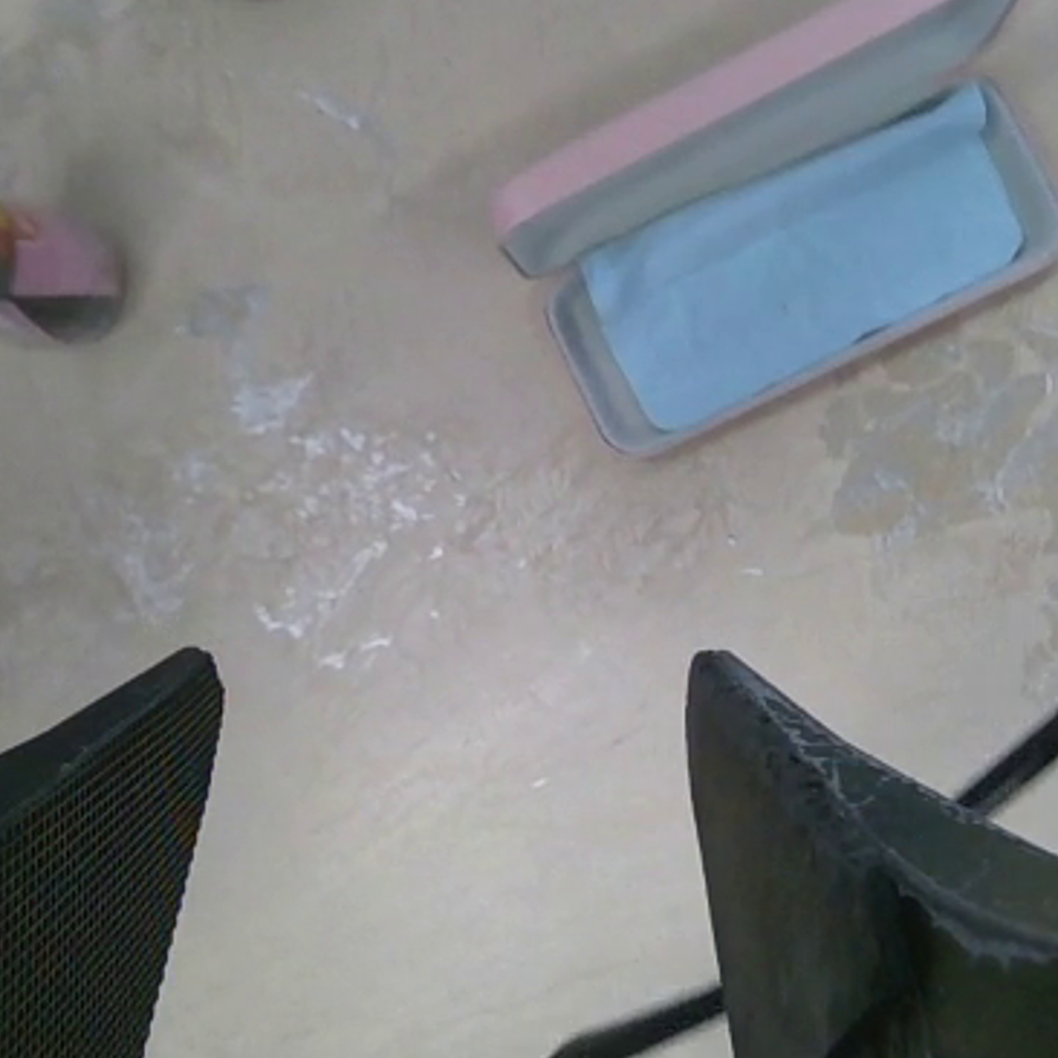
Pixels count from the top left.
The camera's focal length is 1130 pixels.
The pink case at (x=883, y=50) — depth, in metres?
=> From the viewpoint of this photo, the pink case at (x=883, y=50) is 0.310 m away.
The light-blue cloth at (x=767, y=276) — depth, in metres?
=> From the viewpoint of this photo, the light-blue cloth at (x=767, y=276) is 0.375 m away.
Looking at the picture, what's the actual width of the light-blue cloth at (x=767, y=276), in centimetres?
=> The breadth of the light-blue cloth at (x=767, y=276) is about 6.0 cm.
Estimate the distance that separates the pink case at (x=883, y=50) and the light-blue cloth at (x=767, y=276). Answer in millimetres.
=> Straight-line distance, the pink case at (x=883, y=50) to the light-blue cloth at (x=767, y=276): 84 mm.
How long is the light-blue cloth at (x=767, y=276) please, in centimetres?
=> Measured end to end, the light-blue cloth at (x=767, y=276) is approximately 13.6 cm.
